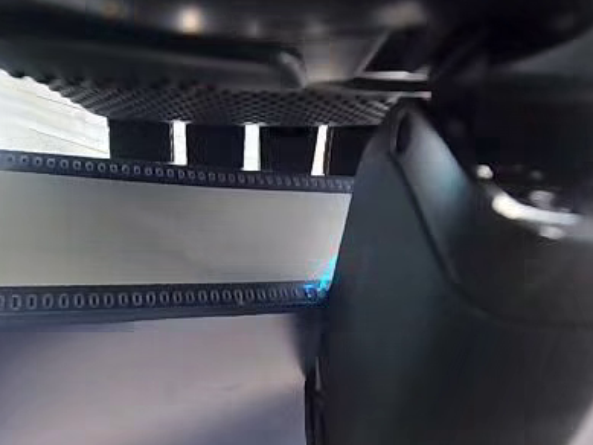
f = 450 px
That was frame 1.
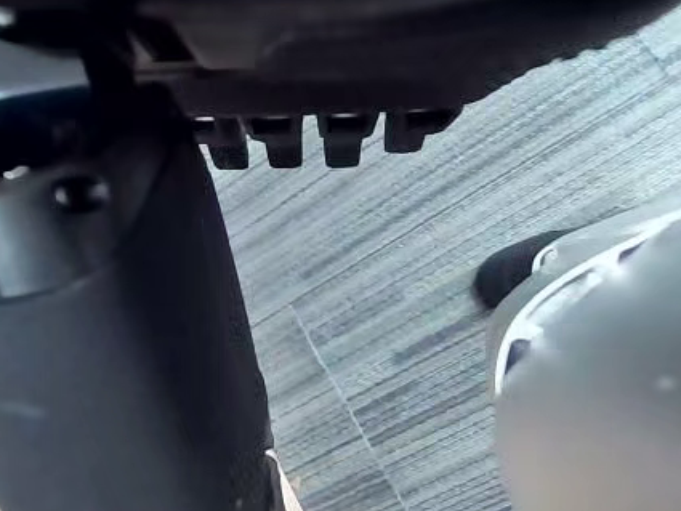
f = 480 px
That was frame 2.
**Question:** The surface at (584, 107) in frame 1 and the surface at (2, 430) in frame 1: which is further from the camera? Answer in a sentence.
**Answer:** As for the surface at (584, 107) in frame 1 and the surface at (2, 430) in frame 1, the farther away is the surface at (2, 430) in frame 1.

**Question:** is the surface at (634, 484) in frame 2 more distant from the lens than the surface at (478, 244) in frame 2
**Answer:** no

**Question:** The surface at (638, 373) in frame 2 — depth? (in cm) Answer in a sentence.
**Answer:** The surface at (638, 373) in frame 2 is at a depth of 19.9 cm.

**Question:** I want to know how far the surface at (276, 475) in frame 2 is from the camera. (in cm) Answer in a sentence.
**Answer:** By my estimate, the surface at (276, 475) in frame 2 is 10.4 cm from the camera.

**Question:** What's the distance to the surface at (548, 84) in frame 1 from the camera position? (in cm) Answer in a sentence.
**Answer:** The camera sees the surface at (548, 84) in frame 1 at a depth of 4.8 cm.

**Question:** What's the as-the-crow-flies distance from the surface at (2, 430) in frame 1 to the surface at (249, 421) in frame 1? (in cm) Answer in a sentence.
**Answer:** The real-world distance between the surface at (2, 430) in frame 1 and the surface at (249, 421) in frame 1 is approximately 4.6 cm.

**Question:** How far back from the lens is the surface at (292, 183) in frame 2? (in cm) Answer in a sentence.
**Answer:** The surface at (292, 183) in frame 2 has a depth from the camera of 62.0 cm.

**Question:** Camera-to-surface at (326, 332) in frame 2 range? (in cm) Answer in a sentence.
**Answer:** The picture puts the surface at (326, 332) in frame 2 at a depth of 60.9 cm.

